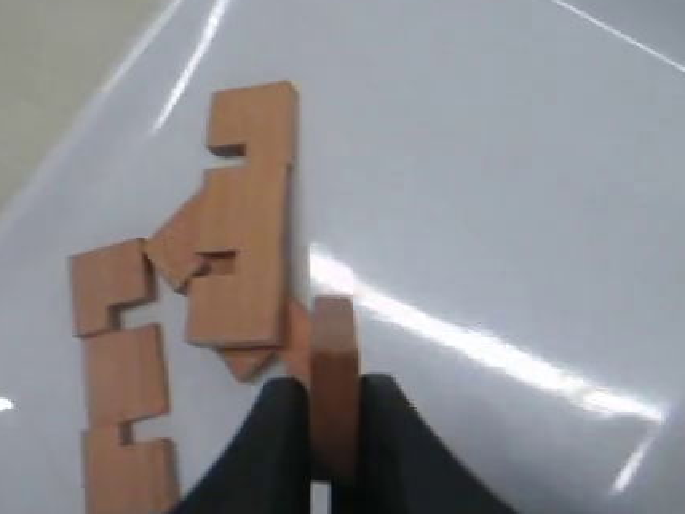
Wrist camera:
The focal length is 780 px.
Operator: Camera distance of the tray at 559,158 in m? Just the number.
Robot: 0.196
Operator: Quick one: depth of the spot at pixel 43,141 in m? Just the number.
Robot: 0.251
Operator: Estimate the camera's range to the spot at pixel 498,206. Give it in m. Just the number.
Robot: 0.198
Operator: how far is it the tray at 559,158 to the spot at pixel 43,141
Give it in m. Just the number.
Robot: 0.160
